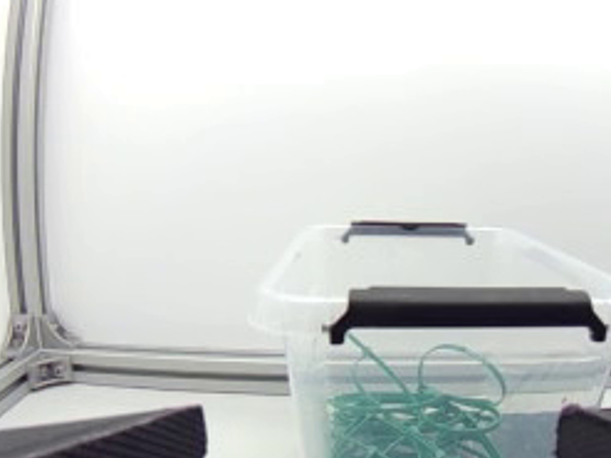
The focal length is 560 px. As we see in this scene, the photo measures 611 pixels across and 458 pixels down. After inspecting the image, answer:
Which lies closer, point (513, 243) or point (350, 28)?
point (513, 243)

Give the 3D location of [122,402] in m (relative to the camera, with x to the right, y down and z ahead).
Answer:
(-0.203, 0.183, 0.569)

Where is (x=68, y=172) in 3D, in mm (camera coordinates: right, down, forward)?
(-288, -71, 634)

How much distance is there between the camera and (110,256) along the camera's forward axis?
642 mm

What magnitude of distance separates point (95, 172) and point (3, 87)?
0.156 m

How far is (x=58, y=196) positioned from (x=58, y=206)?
0.039 feet

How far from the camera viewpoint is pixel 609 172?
58.4 centimetres

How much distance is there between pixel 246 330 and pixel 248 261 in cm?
8.1

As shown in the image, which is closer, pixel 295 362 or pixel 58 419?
pixel 295 362

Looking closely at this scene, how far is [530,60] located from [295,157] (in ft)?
0.939

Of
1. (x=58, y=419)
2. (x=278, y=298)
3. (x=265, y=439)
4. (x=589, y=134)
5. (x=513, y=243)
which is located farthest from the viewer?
(x=589, y=134)

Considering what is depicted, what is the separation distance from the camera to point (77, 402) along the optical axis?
564mm

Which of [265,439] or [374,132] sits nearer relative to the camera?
[265,439]

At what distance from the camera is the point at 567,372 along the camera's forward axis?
228 mm

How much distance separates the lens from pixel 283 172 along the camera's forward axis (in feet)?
2.016

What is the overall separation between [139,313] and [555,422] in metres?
0.519

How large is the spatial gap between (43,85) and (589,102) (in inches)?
25.39

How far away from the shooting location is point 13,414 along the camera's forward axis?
0.517 metres

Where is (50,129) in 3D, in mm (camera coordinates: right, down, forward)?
(-313, -123, 630)

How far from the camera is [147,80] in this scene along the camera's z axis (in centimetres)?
61.4

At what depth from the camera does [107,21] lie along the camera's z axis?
60.9 cm

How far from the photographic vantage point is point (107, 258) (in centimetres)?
64.2

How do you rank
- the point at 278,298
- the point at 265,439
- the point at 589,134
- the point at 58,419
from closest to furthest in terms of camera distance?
the point at 278,298 < the point at 265,439 < the point at 58,419 < the point at 589,134
